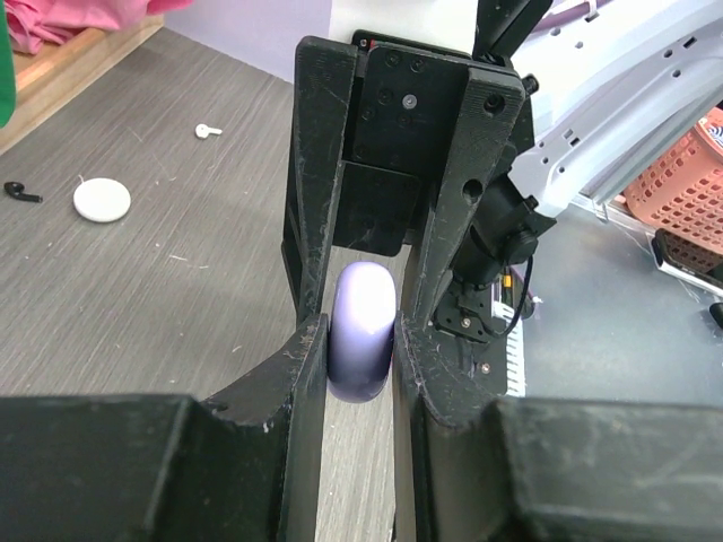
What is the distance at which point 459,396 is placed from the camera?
0.262 feet

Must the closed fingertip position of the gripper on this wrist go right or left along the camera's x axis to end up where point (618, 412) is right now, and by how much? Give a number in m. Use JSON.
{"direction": "right", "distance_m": 0.022}

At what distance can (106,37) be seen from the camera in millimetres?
532

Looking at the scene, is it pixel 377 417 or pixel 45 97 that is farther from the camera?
pixel 45 97

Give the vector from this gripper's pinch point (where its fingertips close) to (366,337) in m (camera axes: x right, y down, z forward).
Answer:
(0.004, 0.002, -0.018)

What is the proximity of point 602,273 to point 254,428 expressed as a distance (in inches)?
28.39

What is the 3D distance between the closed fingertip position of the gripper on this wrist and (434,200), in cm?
6.2

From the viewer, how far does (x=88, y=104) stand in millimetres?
516

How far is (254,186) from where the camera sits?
531mm

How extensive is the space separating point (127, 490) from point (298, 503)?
0.064 metres

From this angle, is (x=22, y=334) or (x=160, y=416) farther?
(x=22, y=334)

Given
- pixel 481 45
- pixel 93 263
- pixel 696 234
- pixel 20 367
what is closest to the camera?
pixel 481 45

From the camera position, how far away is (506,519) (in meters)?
0.041

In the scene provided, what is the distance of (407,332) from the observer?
0.123 metres

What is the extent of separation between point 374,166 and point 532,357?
1.336 ft

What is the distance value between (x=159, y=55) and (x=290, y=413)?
2.243 feet

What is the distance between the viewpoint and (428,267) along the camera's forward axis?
0.558ft

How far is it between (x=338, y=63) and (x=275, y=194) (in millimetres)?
388

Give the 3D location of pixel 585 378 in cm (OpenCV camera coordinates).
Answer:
(27.0, 12.7, 53.0)

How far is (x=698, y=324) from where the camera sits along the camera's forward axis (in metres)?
0.676

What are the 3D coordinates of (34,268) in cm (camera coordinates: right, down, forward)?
(-28.8, -0.4, 38.6)

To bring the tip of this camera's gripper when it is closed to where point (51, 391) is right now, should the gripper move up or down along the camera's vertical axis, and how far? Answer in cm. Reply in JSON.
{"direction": "down", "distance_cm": 7.4}

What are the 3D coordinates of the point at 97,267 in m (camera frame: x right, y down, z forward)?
(-0.244, -0.005, 0.406)

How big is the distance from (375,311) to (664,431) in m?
0.102

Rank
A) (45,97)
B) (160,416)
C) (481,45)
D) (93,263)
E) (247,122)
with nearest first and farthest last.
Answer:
(160,416) < (481,45) < (93,263) < (45,97) < (247,122)

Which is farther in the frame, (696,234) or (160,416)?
(696,234)

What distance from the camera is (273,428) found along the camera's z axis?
62mm
